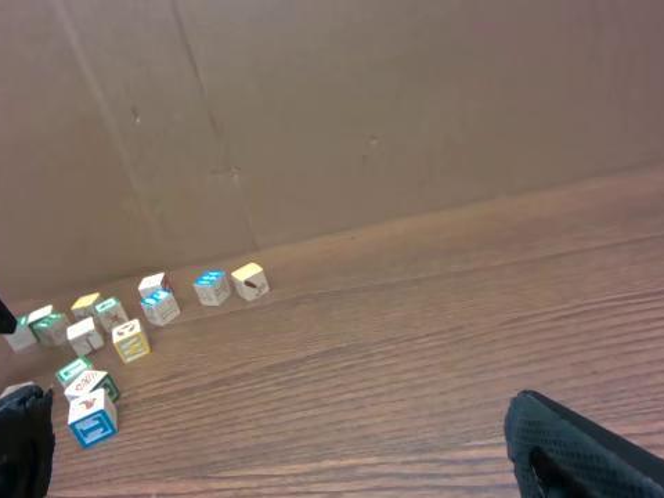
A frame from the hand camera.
Tell me how far into the scene pixel (x=638, y=71) sits, measured from the camera. Reply in plain English.
Answer: Roughly 21.4 in from the viewpoint.
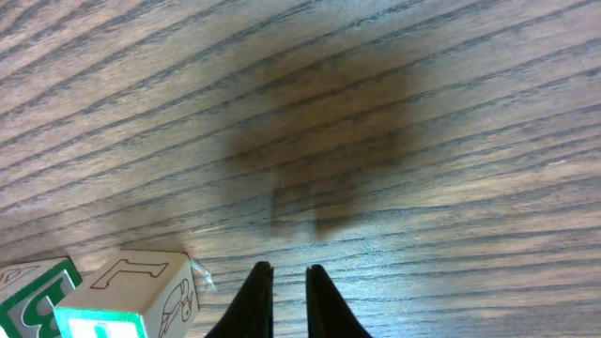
Tell me how far into the scene pixel (x=130, y=124) sits, measured from the camera. Reply in plain English.
Answer: Roughly 4.0 in from the viewpoint.
